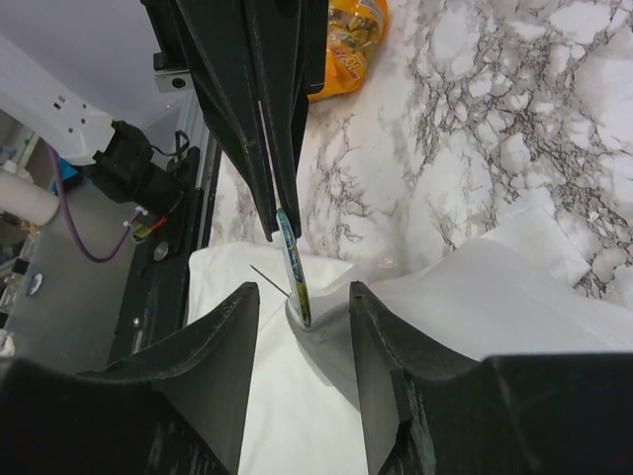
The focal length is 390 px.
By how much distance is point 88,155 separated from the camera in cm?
45.4

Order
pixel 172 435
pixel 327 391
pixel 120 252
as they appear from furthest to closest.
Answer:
1. pixel 120 252
2. pixel 327 391
3. pixel 172 435

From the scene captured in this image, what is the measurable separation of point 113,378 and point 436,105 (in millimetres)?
401

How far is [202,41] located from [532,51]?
1.165ft

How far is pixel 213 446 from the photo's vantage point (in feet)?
0.281

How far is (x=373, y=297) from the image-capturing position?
123 millimetres

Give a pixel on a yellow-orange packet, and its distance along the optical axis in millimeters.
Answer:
[351,45], 465 millimeters

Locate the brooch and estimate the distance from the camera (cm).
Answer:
(294, 265), 13.0 cm

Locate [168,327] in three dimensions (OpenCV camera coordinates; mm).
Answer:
(-185, 107, 475)

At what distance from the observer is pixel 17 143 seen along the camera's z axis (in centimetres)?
200.7

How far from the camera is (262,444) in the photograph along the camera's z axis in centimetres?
33.5

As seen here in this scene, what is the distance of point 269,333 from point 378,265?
0.127 meters

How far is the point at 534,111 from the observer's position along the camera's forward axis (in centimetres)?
33.4

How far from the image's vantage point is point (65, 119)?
16.88 inches

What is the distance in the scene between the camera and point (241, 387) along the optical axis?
0.116 metres

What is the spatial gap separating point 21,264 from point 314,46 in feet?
2.944

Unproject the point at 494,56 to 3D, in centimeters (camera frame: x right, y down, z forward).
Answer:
(17.5, -18.3, 38.4)

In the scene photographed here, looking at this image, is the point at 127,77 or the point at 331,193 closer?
the point at 331,193

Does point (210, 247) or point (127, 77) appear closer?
point (210, 247)
